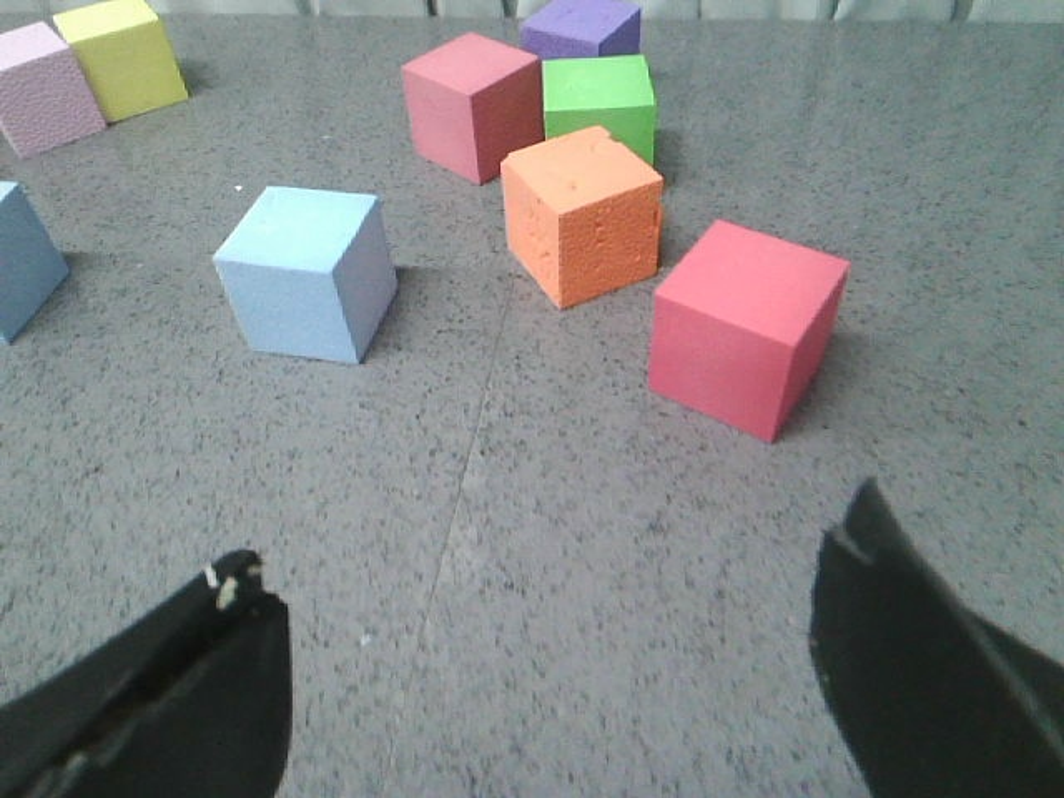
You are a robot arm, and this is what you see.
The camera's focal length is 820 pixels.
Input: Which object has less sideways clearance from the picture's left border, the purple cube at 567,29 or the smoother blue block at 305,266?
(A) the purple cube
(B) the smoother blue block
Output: (B) the smoother blue block
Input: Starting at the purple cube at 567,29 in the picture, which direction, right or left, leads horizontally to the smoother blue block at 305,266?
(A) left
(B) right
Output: (A) left
